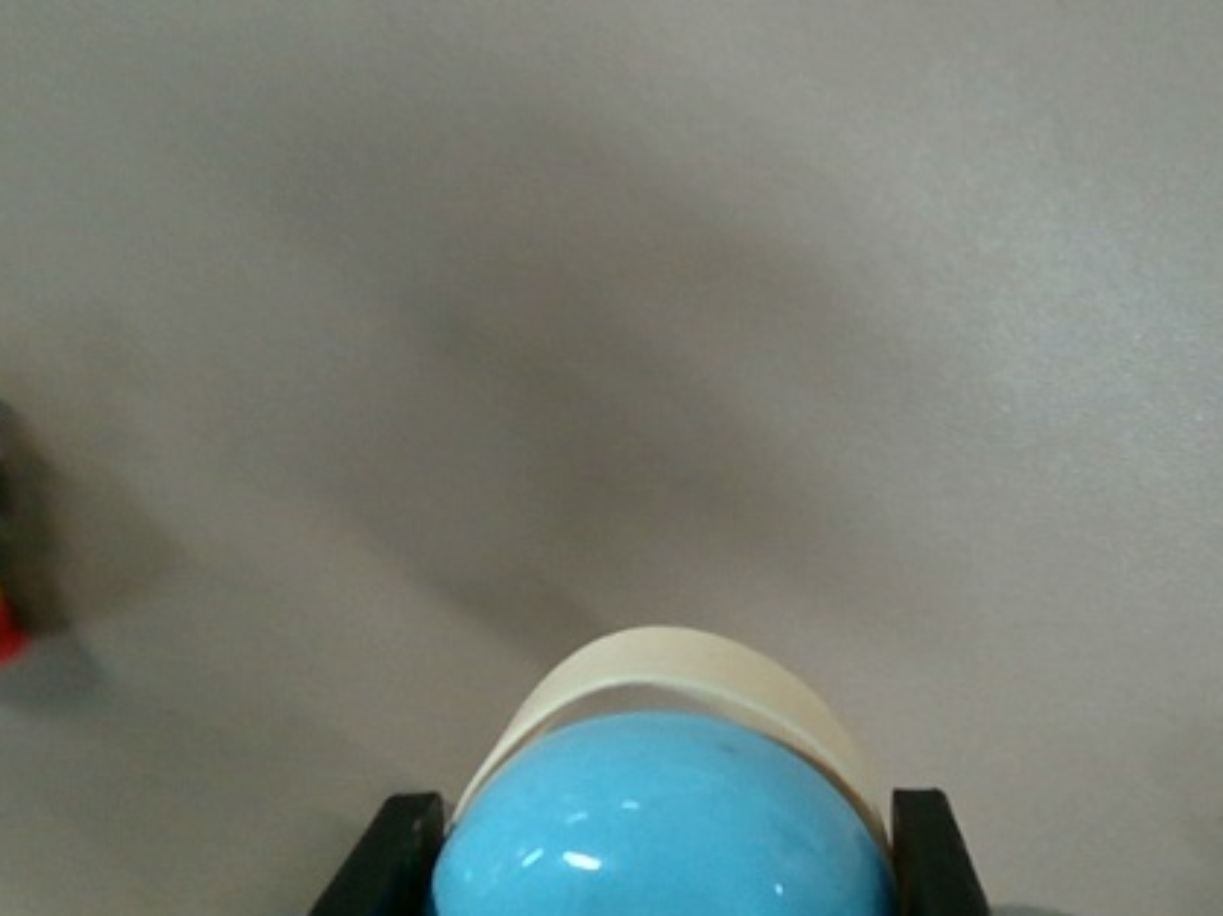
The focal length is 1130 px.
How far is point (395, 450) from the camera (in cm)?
29.0
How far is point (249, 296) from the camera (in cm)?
28.6
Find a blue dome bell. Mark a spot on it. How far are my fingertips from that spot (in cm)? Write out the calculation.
Where the fingertips would meet: pixel (664, 838), depth ≈ 16.4 cm
Blue dome bell: pixel (666, 888), depth ≈ 12.2 cm
Ahead = object depth - fingertip depth = 12.2 - 16.4 = -4.2 cm
Right of the fingertips ≈ 0.3 cm
Down from the fingertips ≈ -1.0 cm
Total distance = √(ahead² + right² + down²) = √((-4.2)² + 0.3² + (-1.0)²) = 4.3 cm
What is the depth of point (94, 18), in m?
0.279
